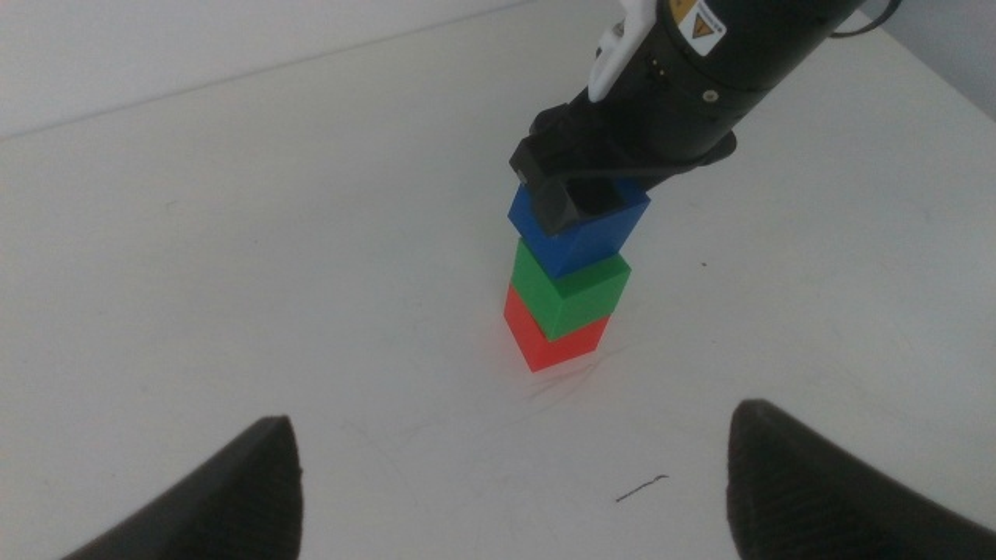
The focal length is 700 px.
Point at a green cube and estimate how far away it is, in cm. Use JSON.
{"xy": [571, 301], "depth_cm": 40.2}
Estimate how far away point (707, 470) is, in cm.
46.0
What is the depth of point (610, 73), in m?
0.307
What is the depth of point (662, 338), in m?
0.513
